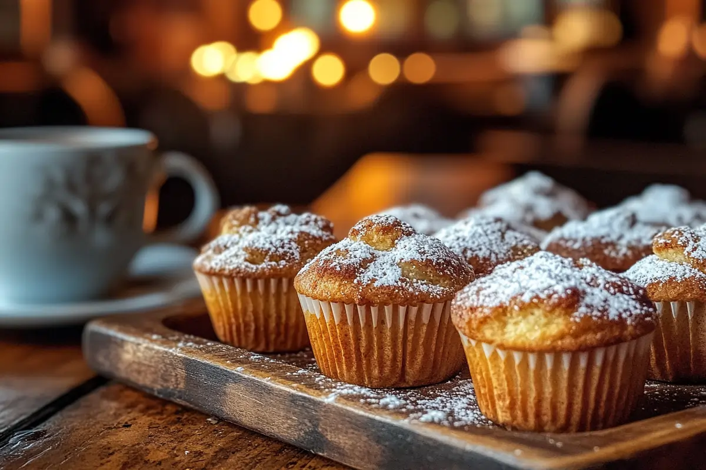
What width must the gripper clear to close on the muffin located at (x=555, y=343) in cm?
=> 7.1
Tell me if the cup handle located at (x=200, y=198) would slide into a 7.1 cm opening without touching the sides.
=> Yes
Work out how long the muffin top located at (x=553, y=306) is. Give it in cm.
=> 7.1
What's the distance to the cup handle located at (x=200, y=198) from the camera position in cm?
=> 75.1
